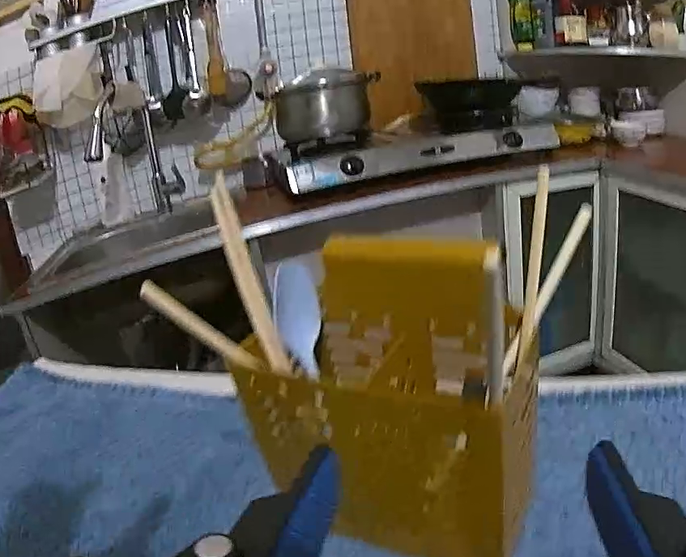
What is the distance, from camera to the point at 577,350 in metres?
1.40

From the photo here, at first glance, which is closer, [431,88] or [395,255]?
[395,255]

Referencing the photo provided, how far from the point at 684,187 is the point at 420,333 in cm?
97.8

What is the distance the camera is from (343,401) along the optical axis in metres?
0.23

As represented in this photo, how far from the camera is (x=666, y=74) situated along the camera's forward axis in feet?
4.61

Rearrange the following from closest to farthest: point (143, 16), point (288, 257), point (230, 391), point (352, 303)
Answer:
point (352, 303), point (230, 391), point (288, 257), point (143, 16)

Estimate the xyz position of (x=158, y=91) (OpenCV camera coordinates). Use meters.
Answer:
(-0.583, -0.562, 1.372)

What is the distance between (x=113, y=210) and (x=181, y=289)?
50.6 centimetres

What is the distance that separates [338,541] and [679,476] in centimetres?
23.3

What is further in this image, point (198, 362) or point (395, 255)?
point (198, 362)

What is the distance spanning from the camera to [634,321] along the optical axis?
1.24 meters

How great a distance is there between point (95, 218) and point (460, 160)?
3.759 ft

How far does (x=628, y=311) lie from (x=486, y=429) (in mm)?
1295

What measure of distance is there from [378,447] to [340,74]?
3.624 ft

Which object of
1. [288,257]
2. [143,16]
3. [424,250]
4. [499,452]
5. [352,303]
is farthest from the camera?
[143,16]

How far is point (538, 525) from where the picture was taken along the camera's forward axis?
0.26 meters

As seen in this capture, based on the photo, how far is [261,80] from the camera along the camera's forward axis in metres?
1.43

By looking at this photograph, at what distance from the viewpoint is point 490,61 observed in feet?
5.32

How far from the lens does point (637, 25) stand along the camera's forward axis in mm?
1244

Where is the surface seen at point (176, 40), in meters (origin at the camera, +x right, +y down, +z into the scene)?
(-0.532, -0.704, 1.319)

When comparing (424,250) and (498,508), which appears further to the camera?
(424,250)

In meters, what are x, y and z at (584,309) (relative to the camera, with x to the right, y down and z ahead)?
(0.711, 0.087, 1.356)

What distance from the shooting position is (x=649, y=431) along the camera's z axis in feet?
1.00
